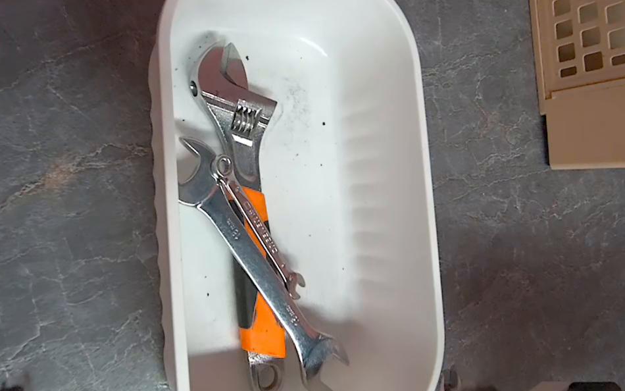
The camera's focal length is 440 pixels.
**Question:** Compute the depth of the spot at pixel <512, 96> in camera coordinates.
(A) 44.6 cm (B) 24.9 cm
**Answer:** A

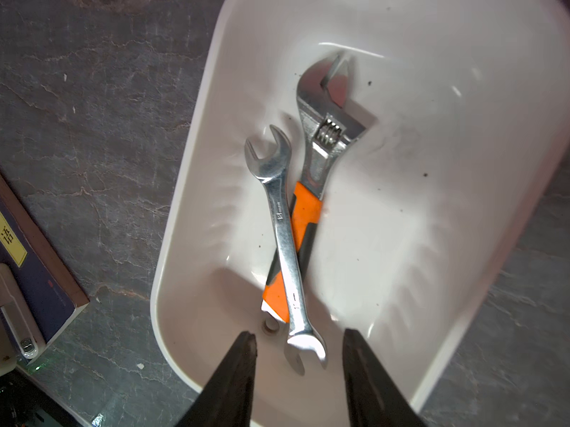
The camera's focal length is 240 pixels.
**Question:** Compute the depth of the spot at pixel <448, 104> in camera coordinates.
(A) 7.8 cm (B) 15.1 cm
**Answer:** B

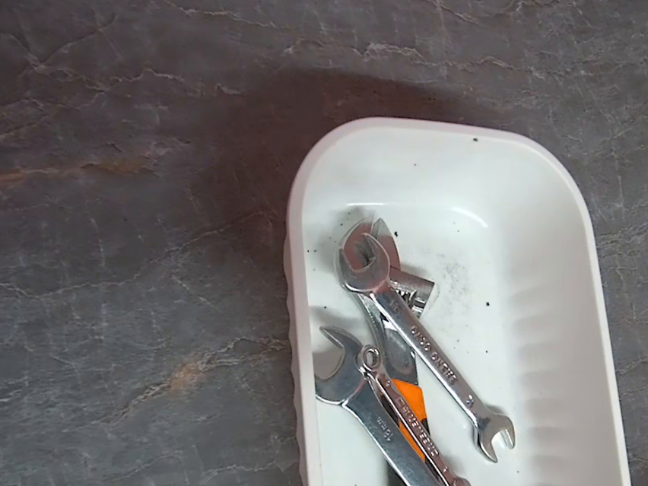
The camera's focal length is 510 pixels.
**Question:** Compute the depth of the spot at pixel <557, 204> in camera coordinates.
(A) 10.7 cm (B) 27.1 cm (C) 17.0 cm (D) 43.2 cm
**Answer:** B

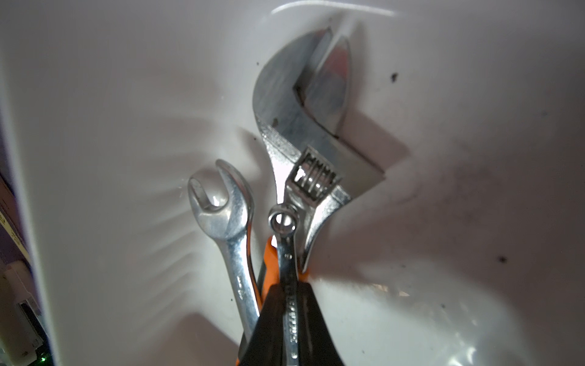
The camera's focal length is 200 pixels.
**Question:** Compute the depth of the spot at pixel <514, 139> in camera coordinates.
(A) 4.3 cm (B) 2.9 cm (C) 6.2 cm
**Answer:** C

